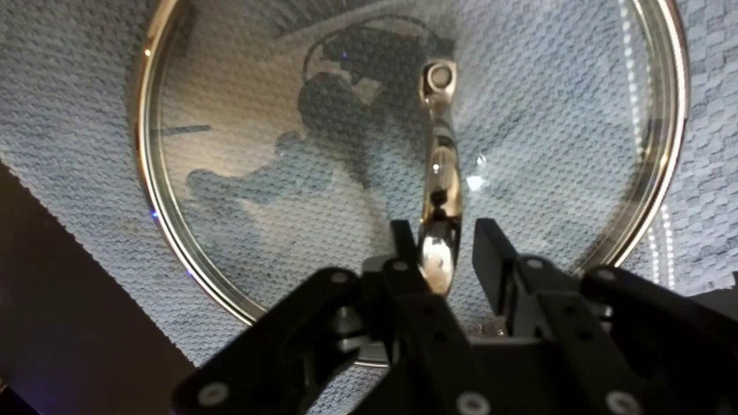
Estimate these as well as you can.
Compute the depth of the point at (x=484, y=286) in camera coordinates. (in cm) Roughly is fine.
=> approx. 16 cm
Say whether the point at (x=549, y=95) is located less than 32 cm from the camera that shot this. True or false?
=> true
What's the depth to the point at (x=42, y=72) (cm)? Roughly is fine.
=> approx. 18 cm
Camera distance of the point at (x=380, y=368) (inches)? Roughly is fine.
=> approx. 11 in
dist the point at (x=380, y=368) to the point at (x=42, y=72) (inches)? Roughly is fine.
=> approx. 10 in
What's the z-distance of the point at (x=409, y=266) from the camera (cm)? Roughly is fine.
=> approx. 13 cm
